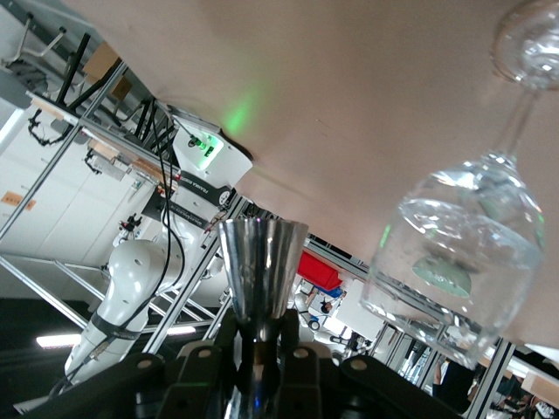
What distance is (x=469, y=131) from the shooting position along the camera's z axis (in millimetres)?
319

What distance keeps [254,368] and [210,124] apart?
2.274ft

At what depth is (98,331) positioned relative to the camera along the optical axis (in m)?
0.72

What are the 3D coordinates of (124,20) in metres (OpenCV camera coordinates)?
(-0.233, -0.285, 0.495)

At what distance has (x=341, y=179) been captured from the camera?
63.5cm

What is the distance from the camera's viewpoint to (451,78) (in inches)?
10.71

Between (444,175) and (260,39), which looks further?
(260,39)

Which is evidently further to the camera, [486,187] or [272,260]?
[486,187]

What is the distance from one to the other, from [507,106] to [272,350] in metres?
0.27

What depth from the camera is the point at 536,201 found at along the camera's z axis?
1.189 ft

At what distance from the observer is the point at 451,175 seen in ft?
0.62

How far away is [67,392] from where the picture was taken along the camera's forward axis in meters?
0.10

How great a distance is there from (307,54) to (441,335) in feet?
0.93

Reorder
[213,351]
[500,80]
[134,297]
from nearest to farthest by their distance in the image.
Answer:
[213,351]
[500,80]
[134,297]

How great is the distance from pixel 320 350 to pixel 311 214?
958 mm

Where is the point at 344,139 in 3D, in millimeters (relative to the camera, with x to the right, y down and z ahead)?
(87, -104, 473)

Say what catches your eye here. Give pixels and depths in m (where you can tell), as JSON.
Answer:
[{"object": "glass", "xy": [462, 236]}, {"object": "cup", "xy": [262, 266], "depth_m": 0.138}]

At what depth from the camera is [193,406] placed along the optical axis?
85 millimetres
